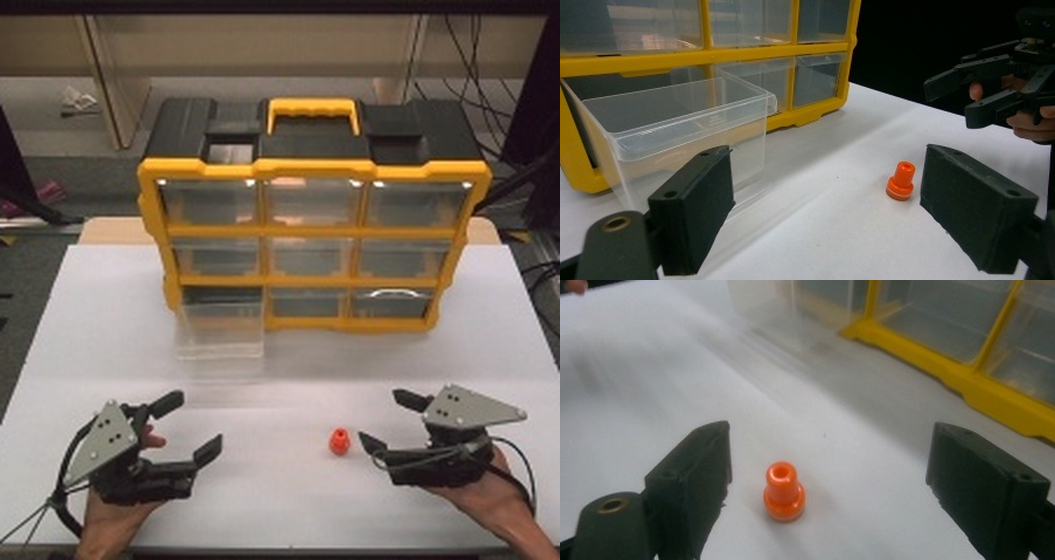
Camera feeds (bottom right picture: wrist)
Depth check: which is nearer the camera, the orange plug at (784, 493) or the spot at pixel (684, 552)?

The spot at pixel (684, 552).

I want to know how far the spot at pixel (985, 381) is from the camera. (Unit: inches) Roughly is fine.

Around 10 in.

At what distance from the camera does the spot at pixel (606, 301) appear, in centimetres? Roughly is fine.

Around 41 cm.

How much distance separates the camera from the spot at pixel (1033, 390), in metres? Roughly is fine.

Around 0.23 m.

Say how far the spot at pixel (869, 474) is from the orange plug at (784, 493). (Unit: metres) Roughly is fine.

Around 0.07 m.

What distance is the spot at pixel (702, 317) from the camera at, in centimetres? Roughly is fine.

Around 38 cm.

